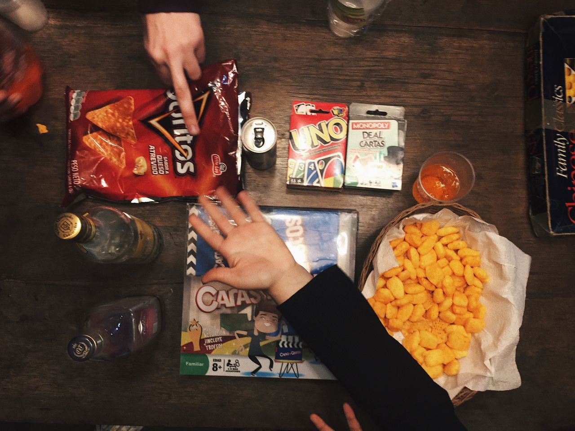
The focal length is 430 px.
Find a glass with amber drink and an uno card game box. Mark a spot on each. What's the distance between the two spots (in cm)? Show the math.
Glass with amber drink: at (444, 178), depth ≈ 71.6 cm
Uno card game box: at (316, 144), depth ≈ 71.4 cm
Offset in the image plane ≈ 21.8 cm
Depth offset = 71.6 − 71.4 = 0.2 cm
Distance = √(offset in the image plane² + depth offset²) = √(21.8² + 0.2²) = 21.8 cm
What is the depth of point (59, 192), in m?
0.72
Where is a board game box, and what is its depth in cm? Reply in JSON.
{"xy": [238, 311], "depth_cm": 70.2}
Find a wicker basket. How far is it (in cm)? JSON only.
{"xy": [395, 221], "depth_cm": 66.7}
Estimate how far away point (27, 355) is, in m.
0.71
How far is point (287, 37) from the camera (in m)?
0.73
